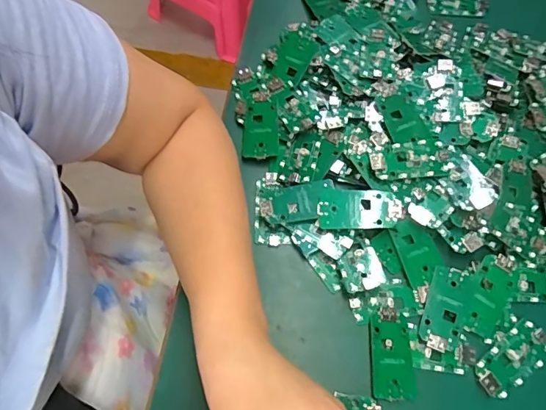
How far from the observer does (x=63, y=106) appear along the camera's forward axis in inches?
9.13

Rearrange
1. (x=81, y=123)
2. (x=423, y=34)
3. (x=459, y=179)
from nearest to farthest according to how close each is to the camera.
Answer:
(x=81, y=123) → (x=459, y=179) → (x=423, y=34)

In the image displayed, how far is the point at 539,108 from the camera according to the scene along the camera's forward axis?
398mm

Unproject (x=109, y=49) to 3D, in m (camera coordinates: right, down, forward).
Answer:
(-0.093, -0.089, 0.253)

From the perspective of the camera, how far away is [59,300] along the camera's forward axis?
0.24 metres

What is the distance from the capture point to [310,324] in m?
0.34

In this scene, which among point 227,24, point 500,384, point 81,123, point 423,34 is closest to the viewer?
point 81,123

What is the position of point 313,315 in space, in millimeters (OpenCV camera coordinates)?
(32, 86, 342)

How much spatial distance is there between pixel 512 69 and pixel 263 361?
1.215 ft

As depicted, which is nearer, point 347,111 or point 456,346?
point 456,346

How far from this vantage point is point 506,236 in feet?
1.14

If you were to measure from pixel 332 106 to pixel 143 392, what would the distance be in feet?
0.97

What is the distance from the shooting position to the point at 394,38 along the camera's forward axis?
419 millimetres

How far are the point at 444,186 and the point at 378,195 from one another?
0.178ft

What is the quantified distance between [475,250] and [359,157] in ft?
0.38

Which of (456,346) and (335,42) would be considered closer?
(456,346)

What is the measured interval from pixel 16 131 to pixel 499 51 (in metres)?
0.42

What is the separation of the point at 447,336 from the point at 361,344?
0.06m

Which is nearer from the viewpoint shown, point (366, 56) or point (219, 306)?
point (219, 306)

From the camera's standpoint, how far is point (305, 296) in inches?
13.65

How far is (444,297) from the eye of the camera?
1.108ft

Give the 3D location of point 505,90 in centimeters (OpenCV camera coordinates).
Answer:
(21.1, -10.5, 40.2)

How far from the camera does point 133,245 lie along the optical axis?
0.41 m
